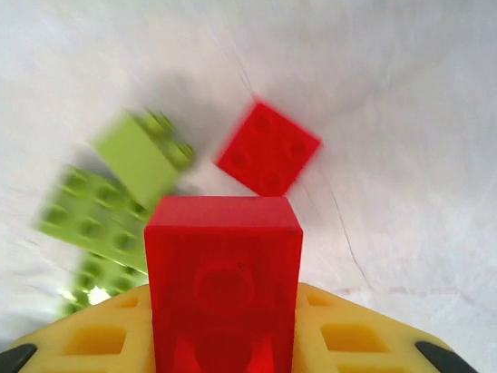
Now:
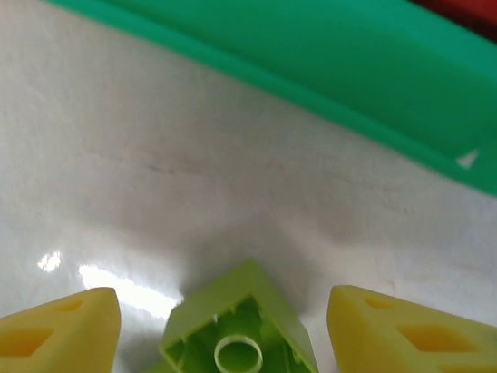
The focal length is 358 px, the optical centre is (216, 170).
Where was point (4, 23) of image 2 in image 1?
out of view
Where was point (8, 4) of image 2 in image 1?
out of view
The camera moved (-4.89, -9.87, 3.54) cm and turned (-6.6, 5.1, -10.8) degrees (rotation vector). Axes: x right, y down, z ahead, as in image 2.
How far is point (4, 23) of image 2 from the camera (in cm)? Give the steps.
Match in image 1: out of view, so can't triangulate
Depth ~ 10.3 cm
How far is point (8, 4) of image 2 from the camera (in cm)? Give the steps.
Match in image 1: out of view, so can't triangulate
Depth ~ 10.2 cm
